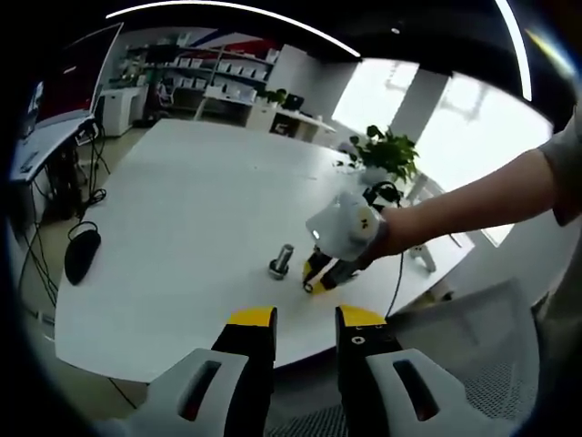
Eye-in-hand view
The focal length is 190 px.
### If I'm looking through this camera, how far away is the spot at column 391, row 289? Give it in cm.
Looks like 42.1 cm.

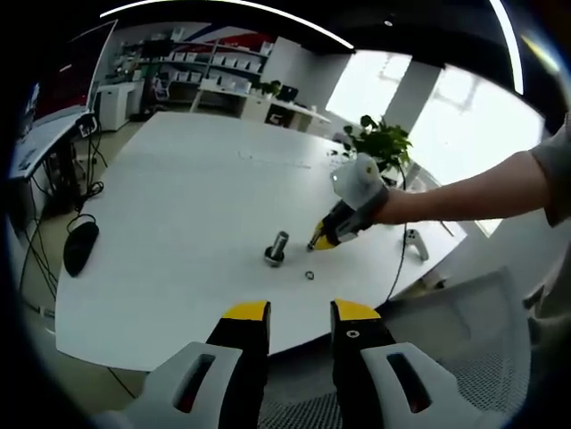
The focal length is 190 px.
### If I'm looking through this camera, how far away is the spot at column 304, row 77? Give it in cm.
Looks like 463.9 cm.

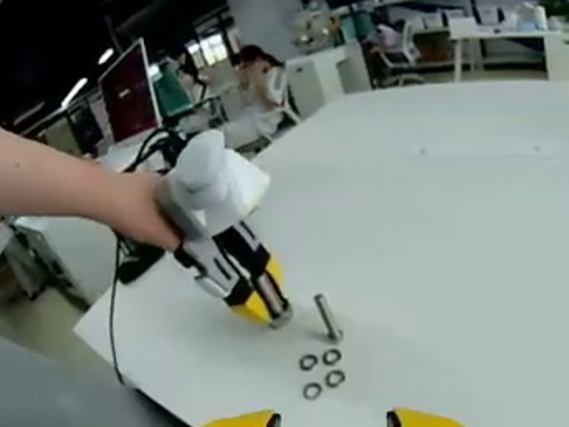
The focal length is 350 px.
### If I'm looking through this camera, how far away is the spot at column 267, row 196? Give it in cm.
Looks like 71.1 cm.

